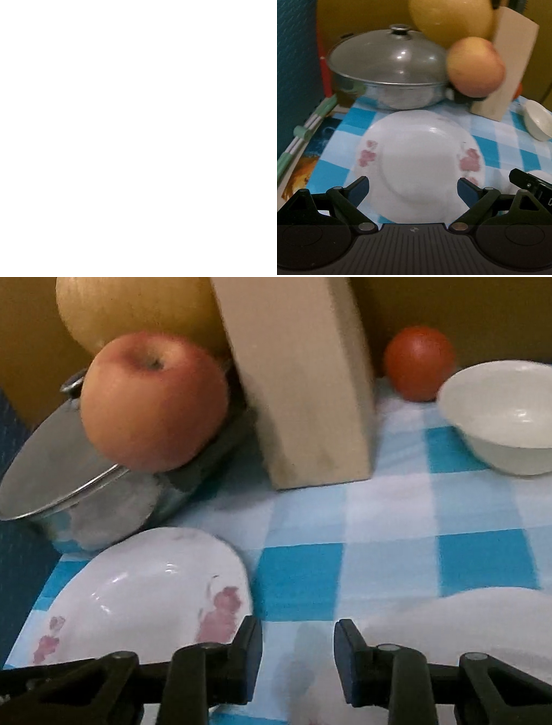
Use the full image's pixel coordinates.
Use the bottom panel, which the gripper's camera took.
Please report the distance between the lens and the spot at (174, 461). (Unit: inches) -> 8.7 inches.
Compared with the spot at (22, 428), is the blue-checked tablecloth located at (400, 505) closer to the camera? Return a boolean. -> True
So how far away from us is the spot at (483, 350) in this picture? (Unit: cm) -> 34.9 centimeters.
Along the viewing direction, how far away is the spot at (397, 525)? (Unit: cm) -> 24.4 centimeters.
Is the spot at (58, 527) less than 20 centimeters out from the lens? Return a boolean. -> False
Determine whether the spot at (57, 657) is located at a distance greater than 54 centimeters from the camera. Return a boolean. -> False
